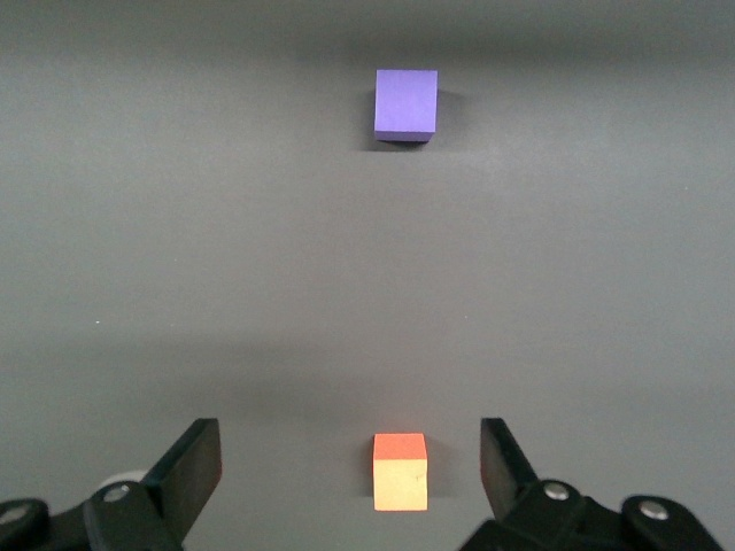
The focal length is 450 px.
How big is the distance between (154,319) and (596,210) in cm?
54.3

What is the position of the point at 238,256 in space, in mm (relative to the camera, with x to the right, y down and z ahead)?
(-158, -25, 531)

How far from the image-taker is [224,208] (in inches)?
20.60

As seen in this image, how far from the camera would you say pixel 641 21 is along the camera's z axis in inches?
18.79

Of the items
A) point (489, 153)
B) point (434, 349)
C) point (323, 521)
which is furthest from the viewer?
point (323, 521)

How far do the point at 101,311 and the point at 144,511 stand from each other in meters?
0.532

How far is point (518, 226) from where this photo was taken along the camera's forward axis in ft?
1.682

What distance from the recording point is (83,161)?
0.522 meters

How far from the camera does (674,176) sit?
19.60 inches

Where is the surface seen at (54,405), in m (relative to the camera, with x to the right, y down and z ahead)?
(-0.408, 0.166, 0.568)

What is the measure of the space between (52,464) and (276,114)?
1.767 feet

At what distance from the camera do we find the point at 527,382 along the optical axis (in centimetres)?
53.9

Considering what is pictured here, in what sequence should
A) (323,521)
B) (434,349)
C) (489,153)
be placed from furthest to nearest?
(323,521)
(434,349)
(489,153)

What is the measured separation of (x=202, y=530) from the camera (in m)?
0.585

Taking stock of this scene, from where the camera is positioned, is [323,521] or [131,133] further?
[323,521]

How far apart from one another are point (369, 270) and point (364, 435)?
209 millimetres

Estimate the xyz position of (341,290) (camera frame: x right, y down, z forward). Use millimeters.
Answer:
(-34, 16, 531)

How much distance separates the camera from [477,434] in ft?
1.806

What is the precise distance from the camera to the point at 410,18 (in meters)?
0.486

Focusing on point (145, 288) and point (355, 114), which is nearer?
point (355, 114)

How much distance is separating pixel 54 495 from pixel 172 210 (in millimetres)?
418

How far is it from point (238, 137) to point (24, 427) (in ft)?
1.543

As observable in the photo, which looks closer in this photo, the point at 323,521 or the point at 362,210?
the point at 362,210
